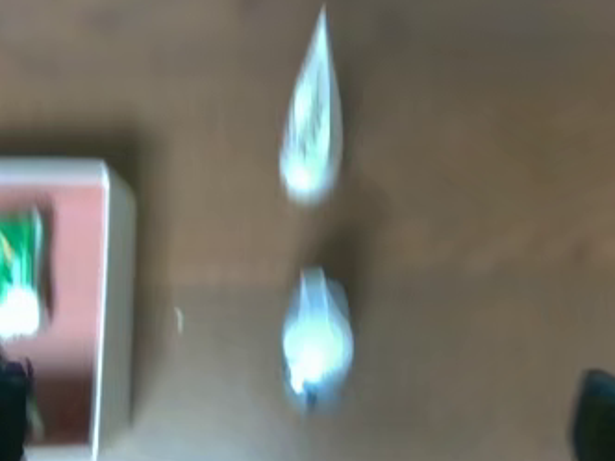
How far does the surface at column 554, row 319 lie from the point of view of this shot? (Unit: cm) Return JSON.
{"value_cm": 51}

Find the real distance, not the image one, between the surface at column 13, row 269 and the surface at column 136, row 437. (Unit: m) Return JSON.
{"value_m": 0.16}

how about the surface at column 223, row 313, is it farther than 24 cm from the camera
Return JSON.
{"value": true}

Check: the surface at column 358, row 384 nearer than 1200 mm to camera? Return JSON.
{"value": true}

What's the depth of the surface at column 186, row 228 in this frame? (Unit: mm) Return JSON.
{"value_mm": 508}

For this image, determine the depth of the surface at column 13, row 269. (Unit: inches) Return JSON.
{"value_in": 18}

